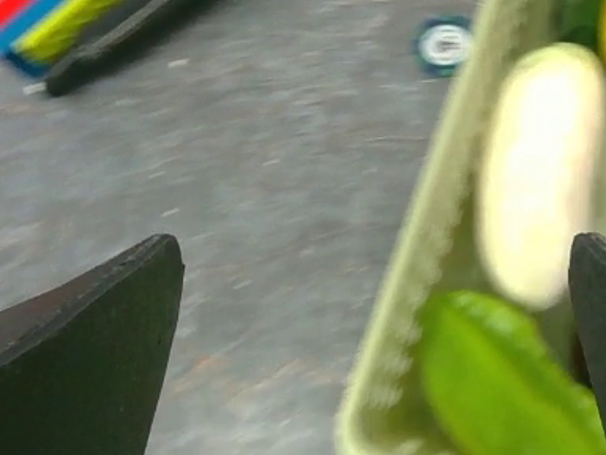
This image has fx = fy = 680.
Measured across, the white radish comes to 5.1 centimeters.
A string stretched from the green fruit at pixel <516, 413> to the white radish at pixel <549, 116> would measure 13.0 centimeters.
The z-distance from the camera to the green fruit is 27.1 centimeters.
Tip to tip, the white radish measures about 12.3 centimeters.
